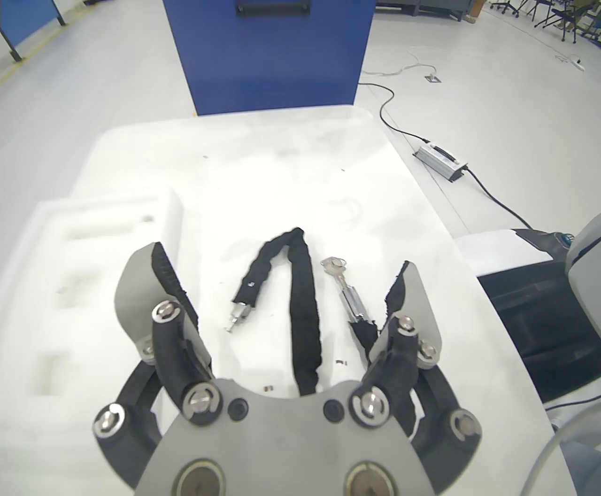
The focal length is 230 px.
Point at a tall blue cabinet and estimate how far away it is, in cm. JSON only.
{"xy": [272, 50], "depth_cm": 45.1}
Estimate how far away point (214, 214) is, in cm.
34.4
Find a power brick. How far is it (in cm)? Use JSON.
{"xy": [440, 162], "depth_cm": 124.9}
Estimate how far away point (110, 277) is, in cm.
25.4
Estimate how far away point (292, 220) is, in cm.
33.9
